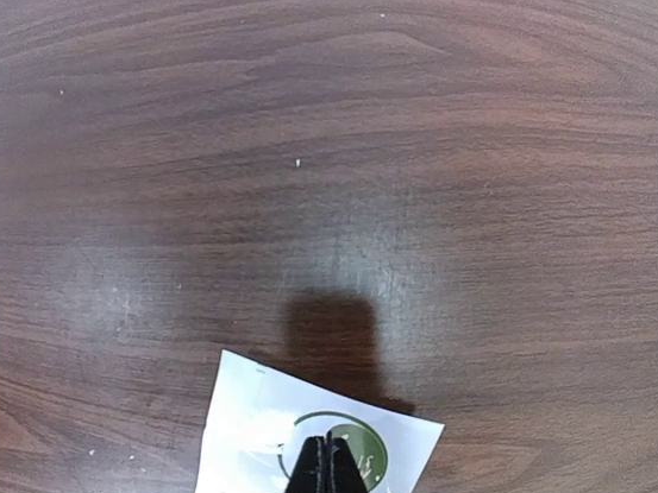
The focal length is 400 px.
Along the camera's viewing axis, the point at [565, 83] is 0.169 metres out.
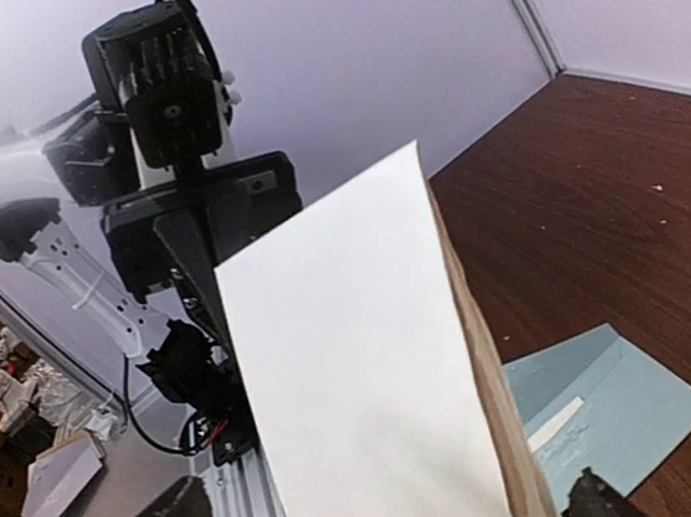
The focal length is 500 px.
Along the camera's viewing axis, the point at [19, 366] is 1.240 metres out.
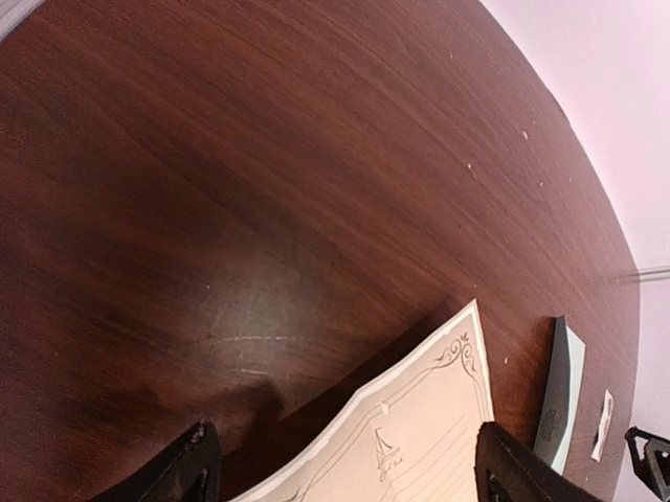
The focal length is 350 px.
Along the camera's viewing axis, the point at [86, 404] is 0.098 metres out.
